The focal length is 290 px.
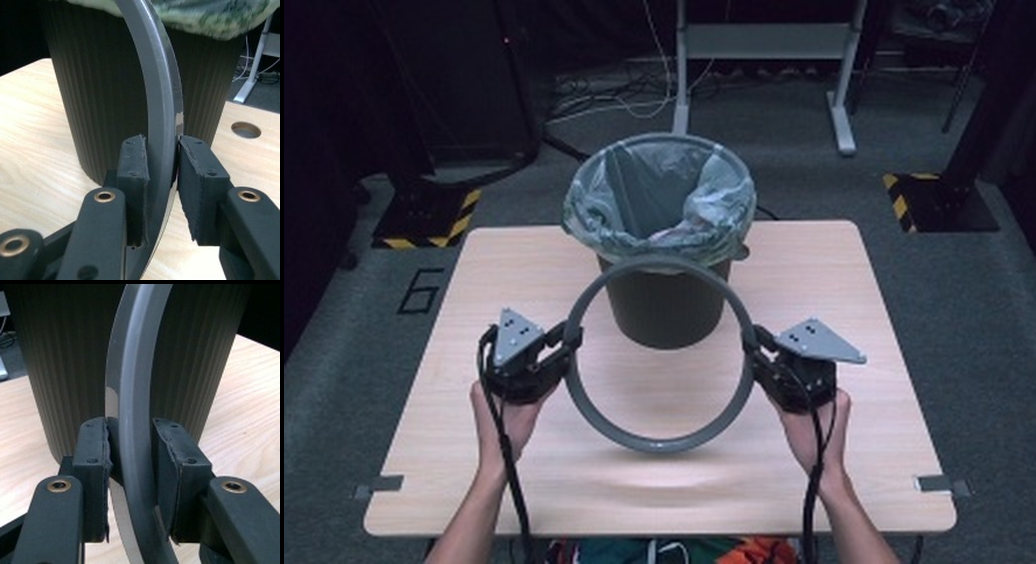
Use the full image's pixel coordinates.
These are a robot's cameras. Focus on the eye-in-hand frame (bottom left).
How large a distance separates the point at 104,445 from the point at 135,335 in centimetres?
3.1

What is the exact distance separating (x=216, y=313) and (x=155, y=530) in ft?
0.563

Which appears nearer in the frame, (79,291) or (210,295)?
(79,291)

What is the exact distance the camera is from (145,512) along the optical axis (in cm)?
8.3

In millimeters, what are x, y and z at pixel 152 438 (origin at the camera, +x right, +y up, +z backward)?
(3, -4, -89)

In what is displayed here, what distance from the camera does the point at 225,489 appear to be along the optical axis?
0.222 feet

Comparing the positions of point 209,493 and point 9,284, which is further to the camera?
point 9,284

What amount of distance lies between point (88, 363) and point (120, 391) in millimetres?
140

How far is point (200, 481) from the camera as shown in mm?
72

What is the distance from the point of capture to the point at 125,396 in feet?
0.259

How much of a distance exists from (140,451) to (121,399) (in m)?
0.016

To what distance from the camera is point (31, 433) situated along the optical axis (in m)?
0.368

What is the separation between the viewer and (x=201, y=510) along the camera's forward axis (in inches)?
2.91

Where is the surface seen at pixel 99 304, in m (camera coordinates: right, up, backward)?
(-0.026, 0.075, -0.178)

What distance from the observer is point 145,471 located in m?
0.082

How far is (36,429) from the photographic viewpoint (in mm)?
375
